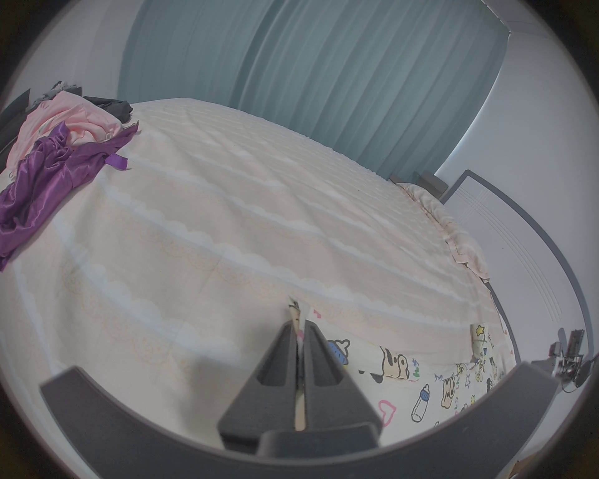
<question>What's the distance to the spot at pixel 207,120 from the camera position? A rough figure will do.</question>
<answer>I'd estimate 41 centimeters.</answer>
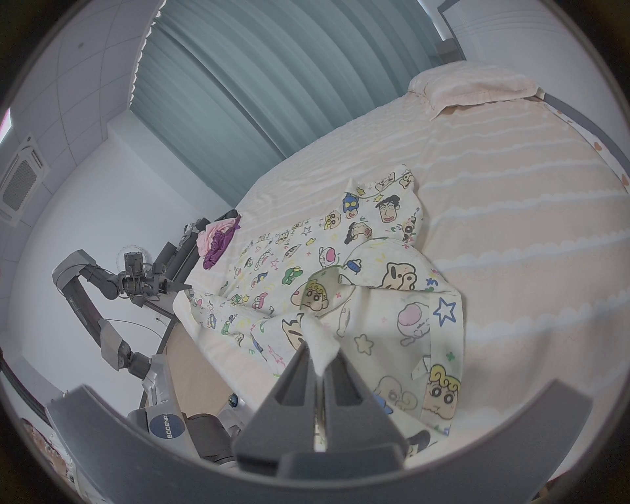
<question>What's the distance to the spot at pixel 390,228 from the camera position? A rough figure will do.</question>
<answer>I'd estimate 24 centimeters.</answer>
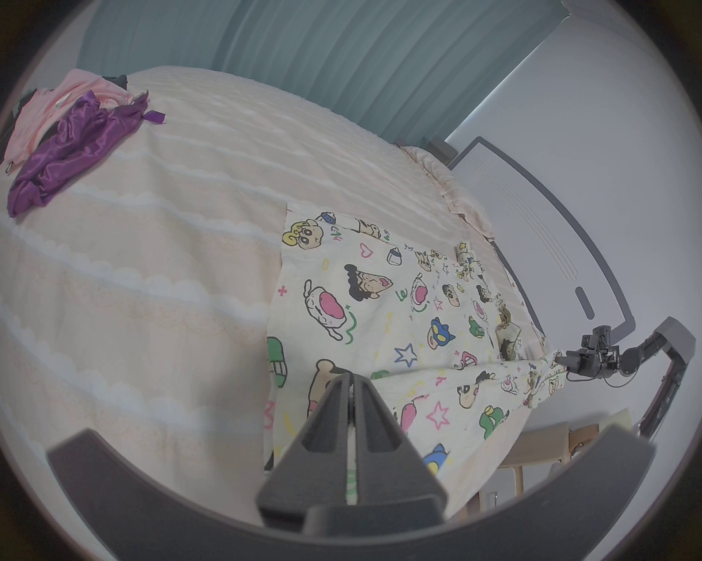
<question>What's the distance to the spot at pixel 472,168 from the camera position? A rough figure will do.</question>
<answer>I'd estimate 104 centimeters.</answer>
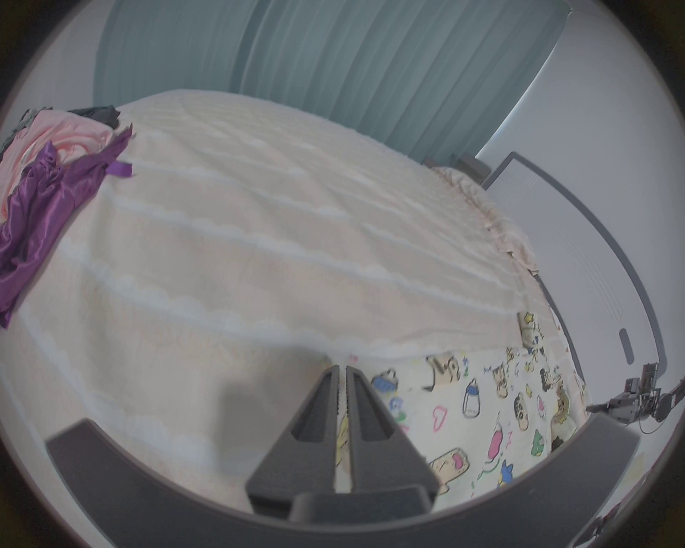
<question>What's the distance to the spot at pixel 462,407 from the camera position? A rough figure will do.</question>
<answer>I'd estimate 13 centimeters.</answer>
